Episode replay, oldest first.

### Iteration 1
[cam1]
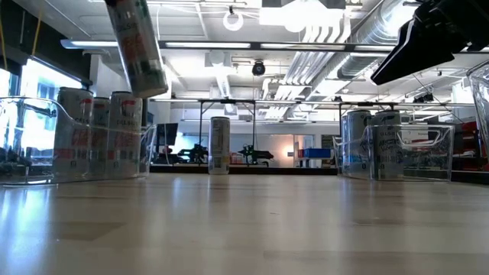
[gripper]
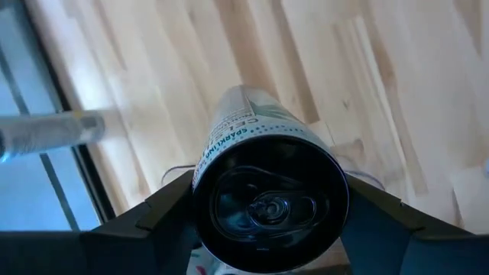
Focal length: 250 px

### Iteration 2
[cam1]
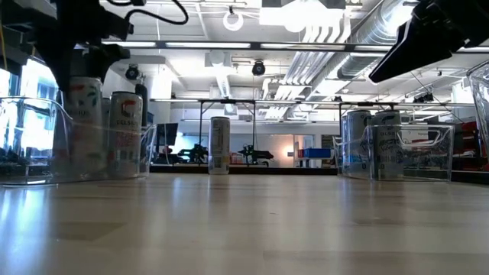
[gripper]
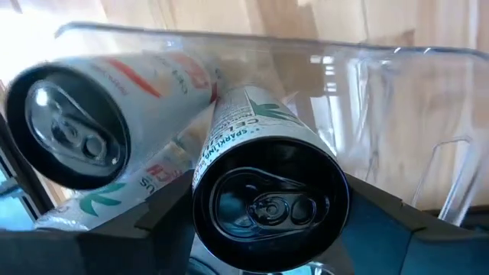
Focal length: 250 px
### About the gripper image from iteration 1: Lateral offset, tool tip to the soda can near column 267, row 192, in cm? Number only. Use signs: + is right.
-0.3

